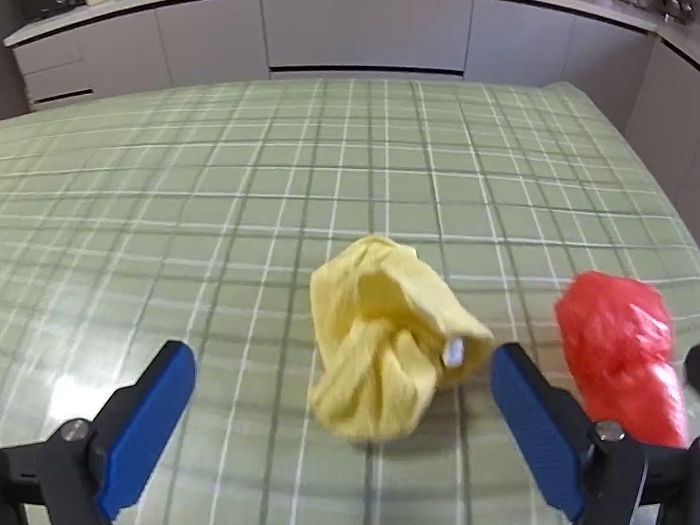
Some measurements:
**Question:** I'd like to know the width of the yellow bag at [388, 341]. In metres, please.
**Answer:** 0.080 metres.

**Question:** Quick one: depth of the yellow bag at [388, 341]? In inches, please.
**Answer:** 6.2 inches.

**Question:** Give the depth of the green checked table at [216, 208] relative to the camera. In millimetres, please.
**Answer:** 283 millimetres.

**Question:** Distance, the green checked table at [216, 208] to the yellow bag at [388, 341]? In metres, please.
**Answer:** 0.176 metres.

